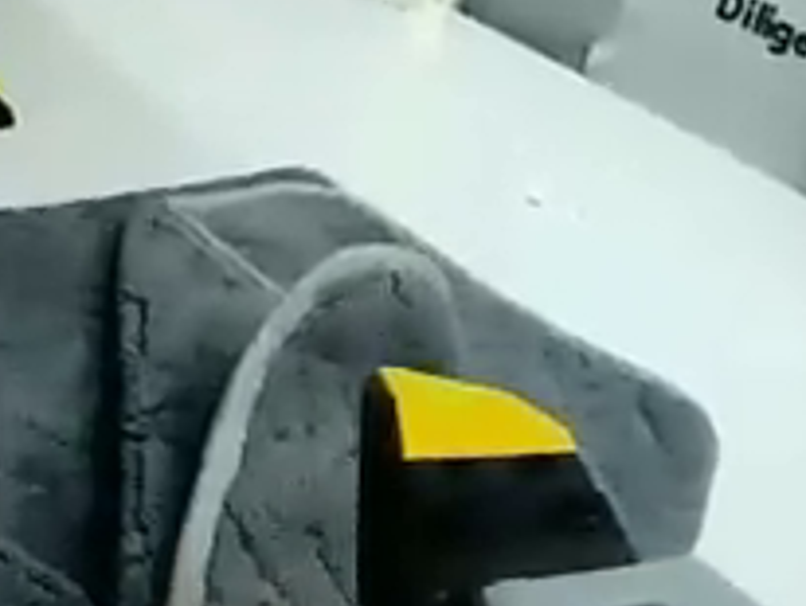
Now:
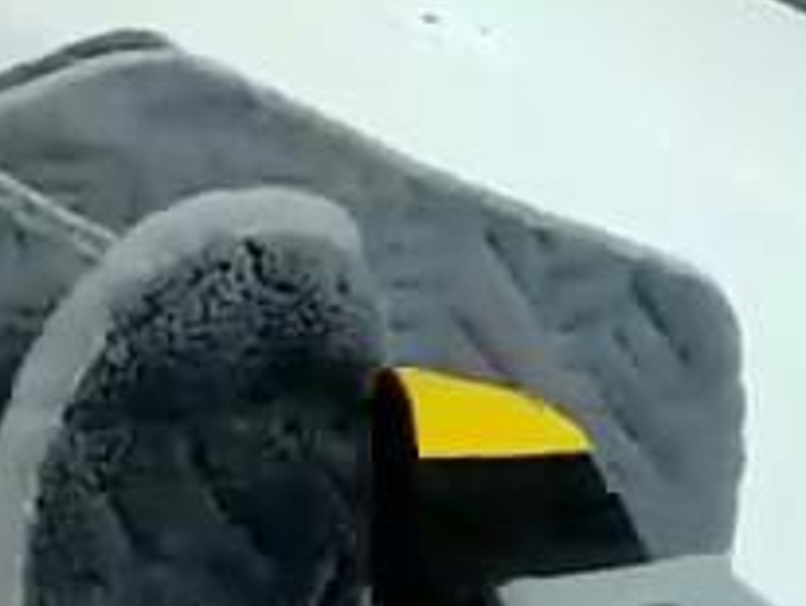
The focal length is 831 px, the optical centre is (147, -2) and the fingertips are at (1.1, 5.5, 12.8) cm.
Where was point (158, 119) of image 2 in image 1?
[326, 234]
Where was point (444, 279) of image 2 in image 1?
[500, 373]
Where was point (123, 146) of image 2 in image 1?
[292, 246]
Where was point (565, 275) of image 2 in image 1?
[592, 385]
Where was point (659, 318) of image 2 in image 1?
[654, 425]
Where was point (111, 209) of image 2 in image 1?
[280, 278]
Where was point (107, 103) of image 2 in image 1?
[286, 215]
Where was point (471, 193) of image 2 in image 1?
[541, 323]
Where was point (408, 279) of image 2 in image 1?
[482, 367]
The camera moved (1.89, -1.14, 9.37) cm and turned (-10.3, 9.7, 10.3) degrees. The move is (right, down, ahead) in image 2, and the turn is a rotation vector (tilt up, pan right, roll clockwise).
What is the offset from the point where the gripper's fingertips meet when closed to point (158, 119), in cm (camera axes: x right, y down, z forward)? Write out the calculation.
In image 1: (326, 234)
Lens distortion: too large to triangulate
Depth by eye: about 26.4 cm
Right of the camera = (x - centre x) * depth / focal length = (158 - 147) * 26.4 / 831 = 0.3 cm
Down from the camera = (y - centre y) * depth / focal length = (119 - (-2)) * 26.4 / 831 = 3.8 cm
Offset = (right, down, depth) - fingertips = (0.3, 3.8, 26.4) - (1.1, 5.5, 12.8) = (-0.8, -1.7, 13.6) cm
Between the fingers? no
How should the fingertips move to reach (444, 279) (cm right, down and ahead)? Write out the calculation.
In image 1: (500, 373)
Lens distortion: too large to triangulate
Depth by eye: about 21.0 cm
Right of the camera: about 8.2 cm
Down from the camera: about 7.8 cm
Offset = (right, down, depth) - fingertips = (8.2, 7.8, 21.0) - (1.1, 5.5, 12.8) = (7.1, 2.3, 8.2) cm
Between the fingers? no
